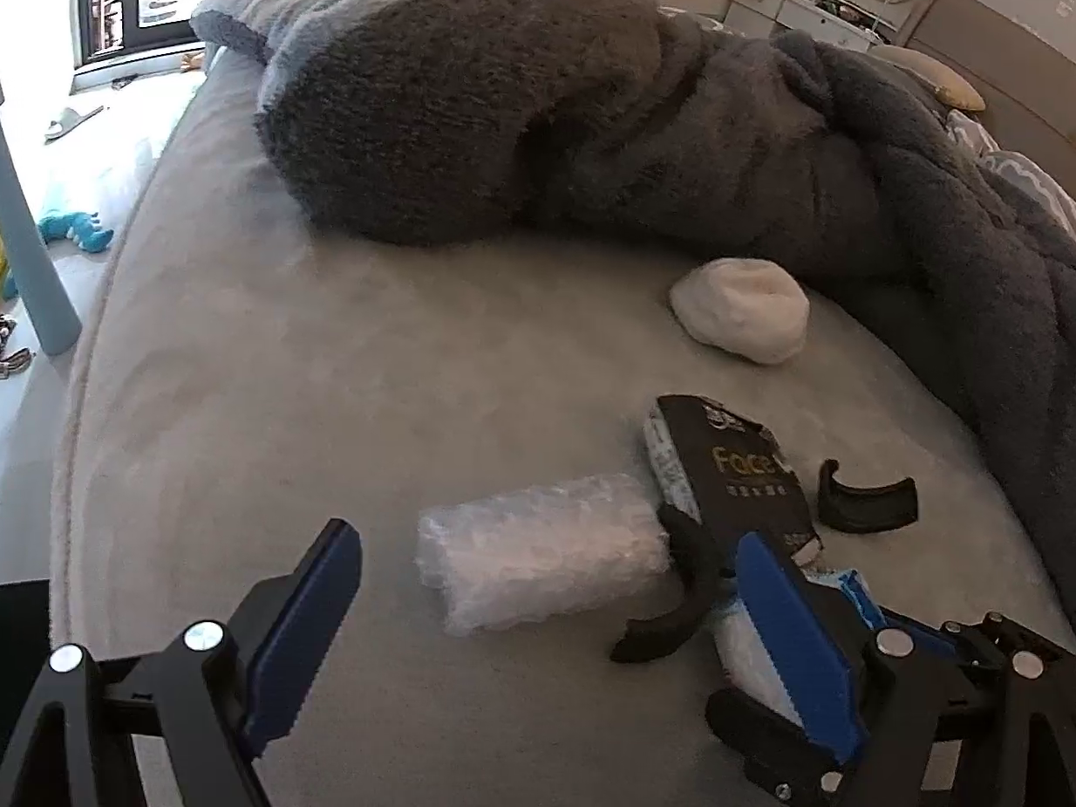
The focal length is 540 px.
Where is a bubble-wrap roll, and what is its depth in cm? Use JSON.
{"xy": [541, 560], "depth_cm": 12.1}
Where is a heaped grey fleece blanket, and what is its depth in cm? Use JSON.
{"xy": [551, 101], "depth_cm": 19.7}
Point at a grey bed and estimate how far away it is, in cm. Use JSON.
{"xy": [220, 416], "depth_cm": 15.2}
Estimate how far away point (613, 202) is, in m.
0.233
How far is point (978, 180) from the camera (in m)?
0.260
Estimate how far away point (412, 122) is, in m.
0.179
